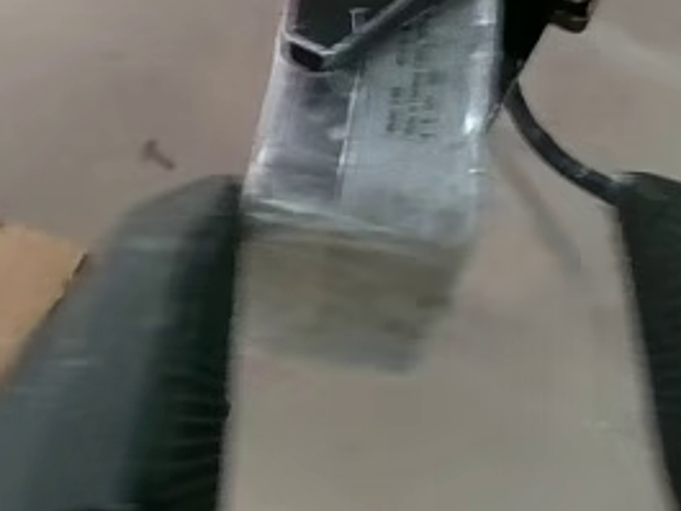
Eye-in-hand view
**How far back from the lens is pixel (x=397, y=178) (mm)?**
The depth is 99 millimetres.

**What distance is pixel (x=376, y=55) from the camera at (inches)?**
I'd estimate 4.1 inches.

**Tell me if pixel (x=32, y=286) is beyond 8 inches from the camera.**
No

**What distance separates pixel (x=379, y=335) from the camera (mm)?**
110 millimetres.

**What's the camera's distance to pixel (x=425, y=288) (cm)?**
Around 10.2 centimetres.

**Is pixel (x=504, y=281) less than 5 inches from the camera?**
No

